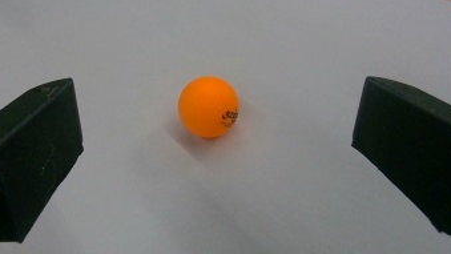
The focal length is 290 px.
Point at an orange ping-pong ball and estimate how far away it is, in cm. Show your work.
Pixel: (208, 107)
Opposite edges: (208, 76), (208, 138)
Size in pixels = 138 - 76 = 62 px
Real size ~ 4.0 cm
Depth = focal length * real size / size in pixels = 290 * 4.0 / 62 = 18.7 cm
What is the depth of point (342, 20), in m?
0.289
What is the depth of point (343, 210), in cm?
16.4
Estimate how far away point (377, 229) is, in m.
0.157
